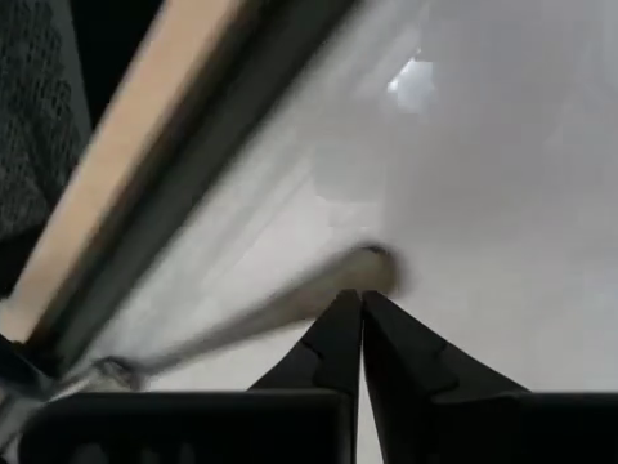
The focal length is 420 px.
please estimate depth for point x=265, y=155
[millimeters] Digits only. 140
From the camera, how far is point x=206, y=300? [millimeters] Digits only. 174
Estimate the distance from the camera to point x=455, y=230. [millimeters] Digits only. 130
